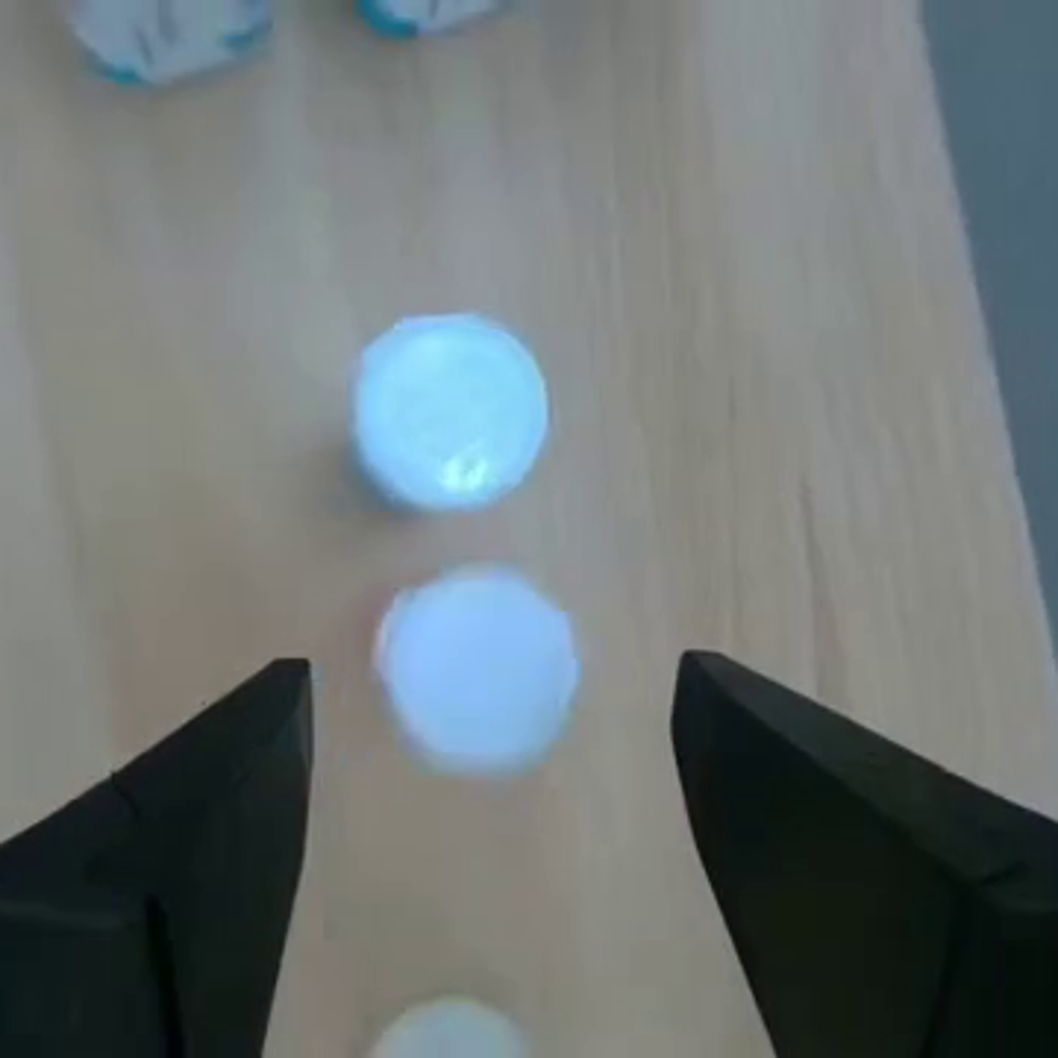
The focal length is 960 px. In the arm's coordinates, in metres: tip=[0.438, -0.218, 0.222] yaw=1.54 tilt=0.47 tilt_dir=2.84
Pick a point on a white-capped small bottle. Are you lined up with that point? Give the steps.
White-capped small bottle: at (477, 674)
Spot straight below the gripper: (461, 685)
Offset right in the picture ≈ 0.002 m
Offset up in the picture ≈ 0.002 m
Picture right, in the arm's axes = (cos(yaw), sin(yaw)) = (cos(1.54), sin(1.54)) = (0.031, 1.000)
Picture up, in the arm's axes = (-sin(yaw), cos(yaw)) = (-1.000, 0.031)
Move = offset right × picture right + offset up × picture up = 0.002 × (0.031, 1.000) + 0.002 × (-1.000, 0.031) = (-0.002, 0.002) m
Goal = tip + move = (0.438, -0.218) + (-0.002, 0.002) = (0.436, -0.216) m
Distance to move = √((-0.002)² + 0.002²) = 0.003 m
Lined up (within 0.02 m)? 0.003 < 0.02, so yes
